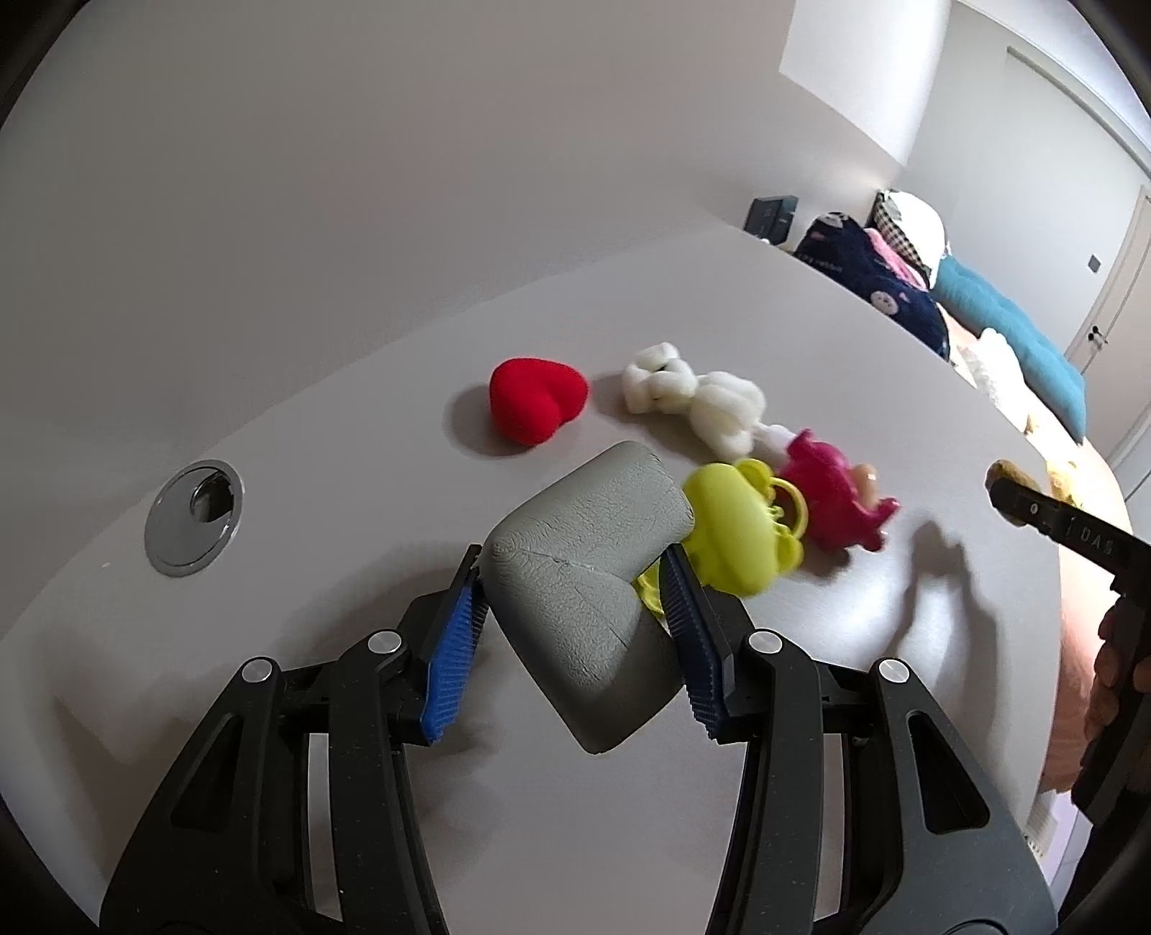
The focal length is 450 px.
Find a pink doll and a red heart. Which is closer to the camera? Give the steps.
Pink doll: pixel (834, 495), depth ≈ 17.7 cm
Red heart: pixel (536, 400), depth ≈ 19.8 cm
Comparison: 17.7 < 19.8
Closer to the camera: pink doll
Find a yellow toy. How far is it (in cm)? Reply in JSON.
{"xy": [733, 528], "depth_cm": 16.0}
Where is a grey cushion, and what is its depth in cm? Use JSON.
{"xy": [587, 567], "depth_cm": 10.1}
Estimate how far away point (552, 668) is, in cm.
8.9
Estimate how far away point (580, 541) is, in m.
0.104
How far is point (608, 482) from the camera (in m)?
0.115
